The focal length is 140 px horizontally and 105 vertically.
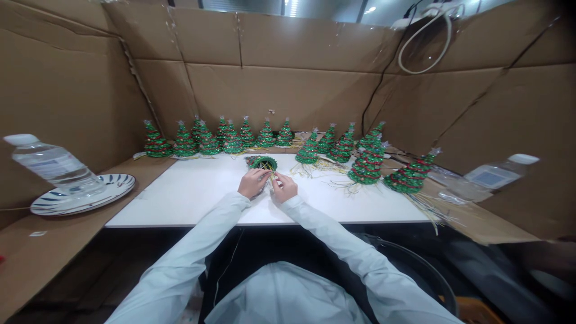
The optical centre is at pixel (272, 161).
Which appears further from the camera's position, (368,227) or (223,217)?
(368,227)

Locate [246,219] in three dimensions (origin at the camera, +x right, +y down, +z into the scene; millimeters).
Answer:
(-65, 188, 350)

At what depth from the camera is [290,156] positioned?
2.296ft

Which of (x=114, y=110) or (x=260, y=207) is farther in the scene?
(x=114, y=110)

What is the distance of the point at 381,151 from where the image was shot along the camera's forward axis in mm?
456

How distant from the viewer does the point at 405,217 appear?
38.5cm

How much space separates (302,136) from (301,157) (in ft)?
1.523

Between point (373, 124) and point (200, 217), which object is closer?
point (200, 217)

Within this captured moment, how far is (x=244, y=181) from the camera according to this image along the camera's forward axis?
15.49 inches

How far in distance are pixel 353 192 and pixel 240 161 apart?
1.480ft

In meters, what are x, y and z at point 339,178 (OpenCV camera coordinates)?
(0.252, 0.083, 0.537)

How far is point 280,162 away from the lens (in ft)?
2.075

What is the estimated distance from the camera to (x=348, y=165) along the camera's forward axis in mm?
626

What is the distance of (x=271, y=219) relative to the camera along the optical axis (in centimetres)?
35.1

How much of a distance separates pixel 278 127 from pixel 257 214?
2.014 feet

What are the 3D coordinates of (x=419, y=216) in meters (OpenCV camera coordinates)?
(0.405, 0.199, 0.391)

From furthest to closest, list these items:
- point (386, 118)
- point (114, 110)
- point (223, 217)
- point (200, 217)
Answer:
point (386, 118), point (114, 110), point (200, 217), point (223, 217)

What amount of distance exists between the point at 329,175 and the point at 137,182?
66.5cm

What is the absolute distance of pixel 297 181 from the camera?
50.8 centimetres

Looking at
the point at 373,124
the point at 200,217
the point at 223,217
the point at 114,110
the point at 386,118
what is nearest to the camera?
the point at 223,217

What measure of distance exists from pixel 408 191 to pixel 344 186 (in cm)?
20.0

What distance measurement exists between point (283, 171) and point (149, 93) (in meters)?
0.752

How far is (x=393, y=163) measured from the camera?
66.2 cm
